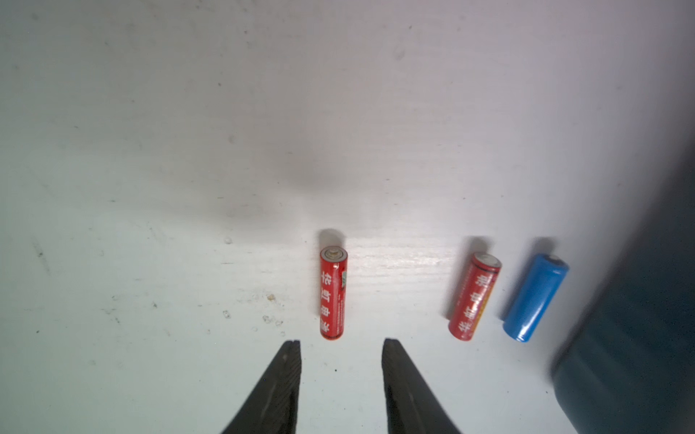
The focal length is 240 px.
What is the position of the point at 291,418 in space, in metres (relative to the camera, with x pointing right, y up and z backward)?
(-0.018, -0.065, -0.082)

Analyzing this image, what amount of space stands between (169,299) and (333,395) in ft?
0.393

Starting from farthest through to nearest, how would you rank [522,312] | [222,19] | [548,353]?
[548,353]
[522,312]
[222,19]

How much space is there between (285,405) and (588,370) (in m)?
0.176

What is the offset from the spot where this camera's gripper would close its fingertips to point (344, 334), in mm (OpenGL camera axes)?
(0, -17, -51)

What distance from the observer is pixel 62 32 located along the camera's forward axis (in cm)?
8.3

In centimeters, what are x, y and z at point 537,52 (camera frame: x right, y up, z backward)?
(7.3, 5.7, -9.2)

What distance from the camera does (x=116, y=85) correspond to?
0.294 feet

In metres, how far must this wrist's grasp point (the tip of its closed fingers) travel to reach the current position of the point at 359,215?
0.054

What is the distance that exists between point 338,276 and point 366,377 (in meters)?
0.089

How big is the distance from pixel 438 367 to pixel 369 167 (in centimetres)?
13.9

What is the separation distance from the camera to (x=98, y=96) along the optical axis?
9.0 centimetres

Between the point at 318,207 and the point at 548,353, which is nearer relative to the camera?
the point at 318,207

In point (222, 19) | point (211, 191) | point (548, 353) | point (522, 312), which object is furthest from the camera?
point (548, 353)

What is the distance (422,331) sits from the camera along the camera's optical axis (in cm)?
14.8

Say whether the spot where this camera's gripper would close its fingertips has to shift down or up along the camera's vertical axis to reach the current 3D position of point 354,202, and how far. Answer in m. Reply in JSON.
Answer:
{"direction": "up", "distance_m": 0.056}

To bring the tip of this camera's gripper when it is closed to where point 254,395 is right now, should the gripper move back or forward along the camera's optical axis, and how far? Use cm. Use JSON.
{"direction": "back", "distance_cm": 2.8}

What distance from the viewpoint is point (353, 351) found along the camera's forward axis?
0.152 meters

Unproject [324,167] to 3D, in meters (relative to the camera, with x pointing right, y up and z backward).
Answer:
(-0.009, 0.019, -0.106)

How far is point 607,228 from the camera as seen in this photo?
0.125 meters

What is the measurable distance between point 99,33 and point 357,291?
0.143m

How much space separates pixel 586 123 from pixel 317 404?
21.4 cm

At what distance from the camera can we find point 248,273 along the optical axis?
0.125m

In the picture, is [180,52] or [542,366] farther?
[542,366]

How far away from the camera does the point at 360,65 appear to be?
0.091 meters

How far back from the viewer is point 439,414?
0.196 ft
